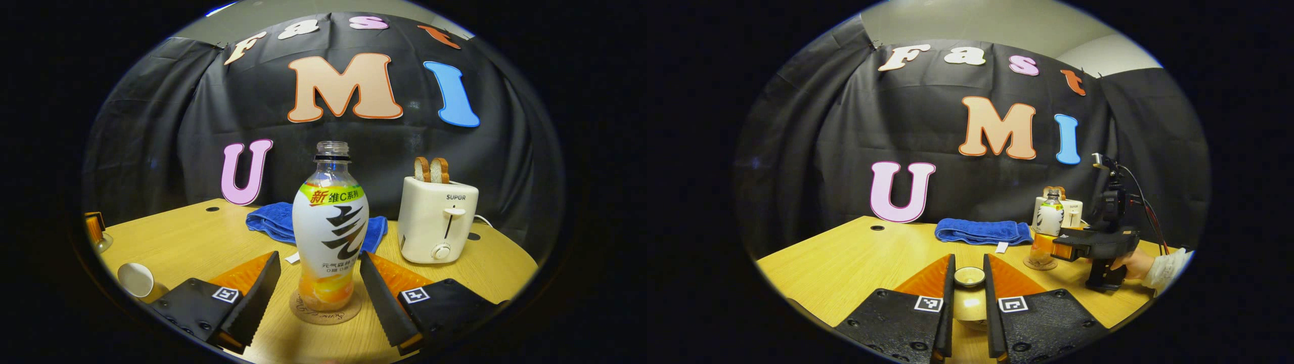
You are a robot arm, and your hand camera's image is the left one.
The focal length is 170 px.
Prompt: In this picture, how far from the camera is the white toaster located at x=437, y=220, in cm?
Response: 17.4 cm

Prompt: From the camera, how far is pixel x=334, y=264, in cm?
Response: 9.8 cm

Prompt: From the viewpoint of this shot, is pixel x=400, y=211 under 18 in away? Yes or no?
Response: yes

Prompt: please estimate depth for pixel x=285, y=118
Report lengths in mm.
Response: 472 mm

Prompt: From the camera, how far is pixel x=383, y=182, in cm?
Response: 40.3 cm

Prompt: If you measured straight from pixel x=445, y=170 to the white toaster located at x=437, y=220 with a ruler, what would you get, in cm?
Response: 11.3 cm

